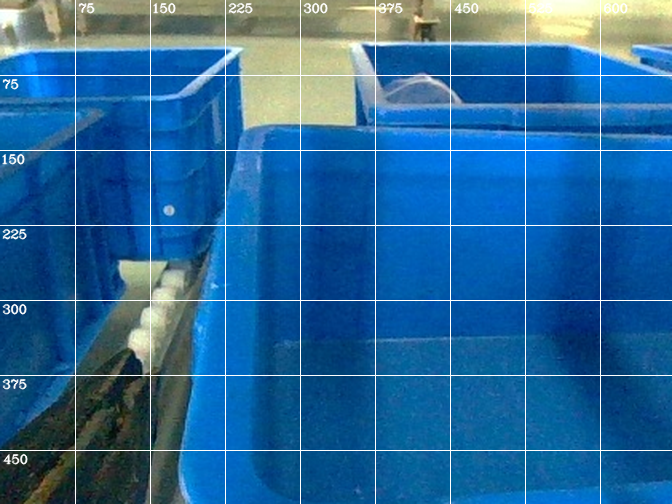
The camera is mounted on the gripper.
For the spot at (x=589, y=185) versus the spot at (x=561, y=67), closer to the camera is the spot at (x=589, y=185).
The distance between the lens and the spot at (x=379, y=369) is 453 millimetres.
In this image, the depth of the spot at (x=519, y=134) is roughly 424 millimetres.
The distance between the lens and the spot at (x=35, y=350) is 438 millimetres.
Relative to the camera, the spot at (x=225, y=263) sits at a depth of 244 millimetres.
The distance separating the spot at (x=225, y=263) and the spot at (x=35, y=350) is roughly 256 millimetres.
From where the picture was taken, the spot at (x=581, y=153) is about 431 millimetres away.
